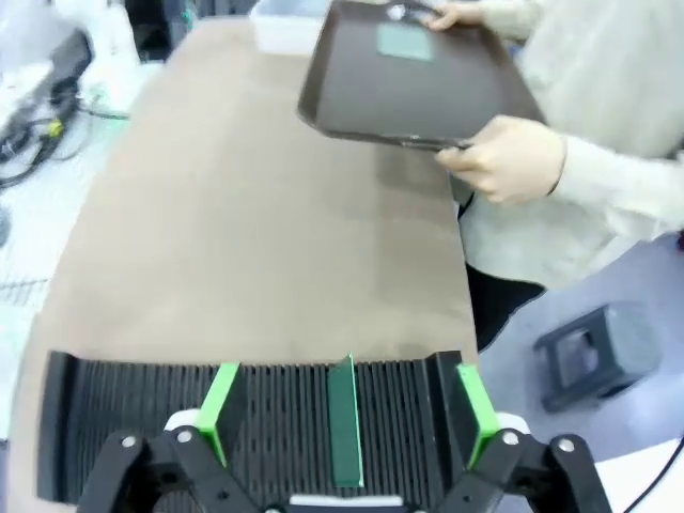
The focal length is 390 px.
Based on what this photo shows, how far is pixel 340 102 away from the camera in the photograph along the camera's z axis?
0.401 metres

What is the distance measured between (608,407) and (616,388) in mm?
211

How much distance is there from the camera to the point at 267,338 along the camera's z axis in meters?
0.442

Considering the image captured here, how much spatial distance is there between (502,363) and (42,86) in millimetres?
1961

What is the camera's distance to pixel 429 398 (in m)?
0.398

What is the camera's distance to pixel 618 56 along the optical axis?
309mm

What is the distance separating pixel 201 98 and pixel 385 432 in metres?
0.663

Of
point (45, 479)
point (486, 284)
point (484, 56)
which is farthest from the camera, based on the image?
point (486, 284)

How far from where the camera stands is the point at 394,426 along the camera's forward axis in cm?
38.3

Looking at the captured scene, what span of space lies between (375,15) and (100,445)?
732 millimetres

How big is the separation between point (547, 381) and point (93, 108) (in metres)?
1.795

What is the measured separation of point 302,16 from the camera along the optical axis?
818 millimetres

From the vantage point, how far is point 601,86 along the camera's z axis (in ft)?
1.139

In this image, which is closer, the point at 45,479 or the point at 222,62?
the point at 45,479

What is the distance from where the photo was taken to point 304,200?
1.802 feet

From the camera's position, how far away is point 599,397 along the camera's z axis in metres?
1.207

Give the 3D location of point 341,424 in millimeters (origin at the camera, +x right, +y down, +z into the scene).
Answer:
(1, 154, 349)

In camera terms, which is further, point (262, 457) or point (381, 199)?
point (381, 199)

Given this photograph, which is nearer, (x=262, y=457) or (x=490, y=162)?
(x=490, y=162)

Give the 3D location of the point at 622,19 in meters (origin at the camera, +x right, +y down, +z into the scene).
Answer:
(0.322, -0.281, 0.281)

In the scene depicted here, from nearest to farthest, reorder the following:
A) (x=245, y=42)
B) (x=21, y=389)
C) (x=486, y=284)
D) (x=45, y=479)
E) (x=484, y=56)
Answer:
(x=45, y=479) < (x=21, y=389) < (x=484, y=56) < (x=486, y=284) < (x=245, y=42)

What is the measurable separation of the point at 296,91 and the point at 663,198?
63.9 centimetres

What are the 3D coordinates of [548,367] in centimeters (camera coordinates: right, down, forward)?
(83.6, 40.7, 134.5)
